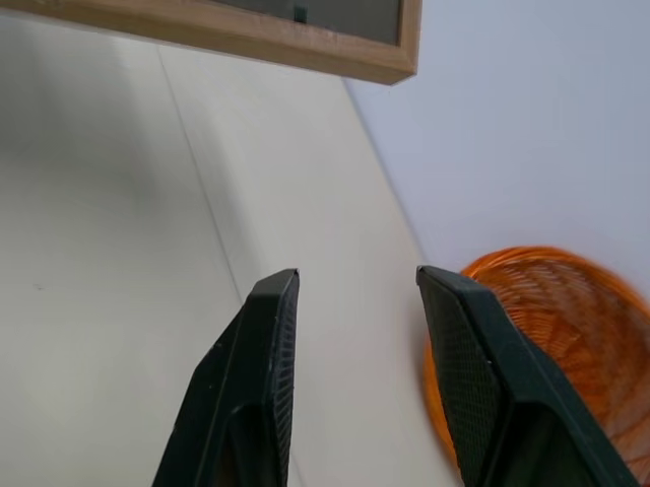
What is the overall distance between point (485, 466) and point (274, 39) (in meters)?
0.126

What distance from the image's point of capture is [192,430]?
5.8cm

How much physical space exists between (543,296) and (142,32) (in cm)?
37.7

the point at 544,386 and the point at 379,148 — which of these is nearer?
the point at 544,386

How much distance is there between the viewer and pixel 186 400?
6.2 cm

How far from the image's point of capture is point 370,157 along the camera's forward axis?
18.55 inches

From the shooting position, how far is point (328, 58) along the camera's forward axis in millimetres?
138

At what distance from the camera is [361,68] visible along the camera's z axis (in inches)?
5.71

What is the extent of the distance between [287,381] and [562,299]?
0.370m

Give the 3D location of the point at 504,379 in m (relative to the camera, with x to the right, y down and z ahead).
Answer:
(0.028, 0.021, 0.060)

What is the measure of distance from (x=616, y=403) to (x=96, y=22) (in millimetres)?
431

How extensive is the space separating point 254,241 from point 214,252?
1.16 inches

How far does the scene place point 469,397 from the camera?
71mm

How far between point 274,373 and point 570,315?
1.261 feet

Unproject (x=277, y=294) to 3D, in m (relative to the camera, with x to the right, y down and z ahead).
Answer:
(-0.008, 0.010, 0.078)

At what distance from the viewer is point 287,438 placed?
0.239ft

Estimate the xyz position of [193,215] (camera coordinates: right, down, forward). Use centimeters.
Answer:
(-9.2, -2.0, 29.1)

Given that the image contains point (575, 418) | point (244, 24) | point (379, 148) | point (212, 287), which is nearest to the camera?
point (575, 418)

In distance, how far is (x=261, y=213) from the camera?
311mm

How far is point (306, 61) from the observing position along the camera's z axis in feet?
0.454

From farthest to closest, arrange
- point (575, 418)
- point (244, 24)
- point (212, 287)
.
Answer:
point (212, 287), point (244, 24), point (575, 418)

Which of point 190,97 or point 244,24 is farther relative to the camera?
point 190,97

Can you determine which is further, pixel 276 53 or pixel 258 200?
pixel 258 200
